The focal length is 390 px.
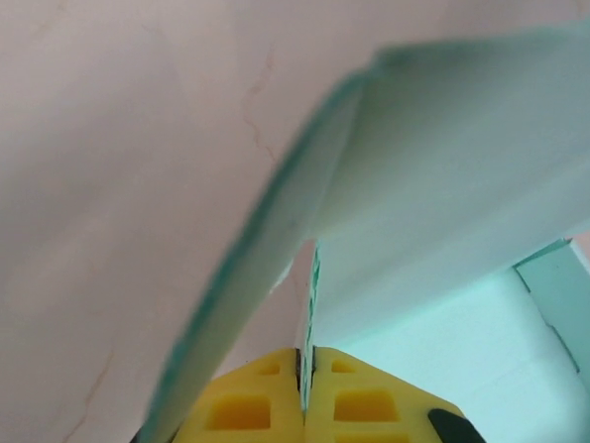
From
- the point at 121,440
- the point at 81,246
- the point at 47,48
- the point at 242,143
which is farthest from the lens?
the point at 47,48

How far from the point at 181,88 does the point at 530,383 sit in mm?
277

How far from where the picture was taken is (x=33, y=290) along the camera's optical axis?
215 millimetres

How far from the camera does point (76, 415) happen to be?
190 mm

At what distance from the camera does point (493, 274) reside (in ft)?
0.727

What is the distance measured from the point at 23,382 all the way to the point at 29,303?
0.040 meters

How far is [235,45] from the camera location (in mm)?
292

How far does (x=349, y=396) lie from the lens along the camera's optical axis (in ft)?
0.231

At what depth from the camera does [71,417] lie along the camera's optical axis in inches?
7.49

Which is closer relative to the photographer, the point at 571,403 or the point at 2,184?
the point at 571,403

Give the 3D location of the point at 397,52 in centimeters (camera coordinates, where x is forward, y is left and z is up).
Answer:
(29.3, -7.7, 12.8)

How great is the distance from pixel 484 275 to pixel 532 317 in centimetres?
3.3

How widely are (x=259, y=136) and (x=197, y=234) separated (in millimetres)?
78

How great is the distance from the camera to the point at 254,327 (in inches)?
8.24

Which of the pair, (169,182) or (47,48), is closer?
(169,182)

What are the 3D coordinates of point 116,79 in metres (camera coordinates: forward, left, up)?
(0.276, 0.126, 0.100)

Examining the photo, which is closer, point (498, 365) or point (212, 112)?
point (498, 365)

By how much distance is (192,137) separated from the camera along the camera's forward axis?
0.258m

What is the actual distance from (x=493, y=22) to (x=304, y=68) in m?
0.160

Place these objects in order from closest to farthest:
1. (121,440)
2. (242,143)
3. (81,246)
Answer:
(121,440), (81,246), (242,143)

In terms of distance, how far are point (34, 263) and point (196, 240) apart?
9.2cm

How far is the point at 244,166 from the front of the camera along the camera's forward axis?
0.250m

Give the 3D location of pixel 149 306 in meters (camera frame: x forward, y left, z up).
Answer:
(0.213, 0.080, -0.047)
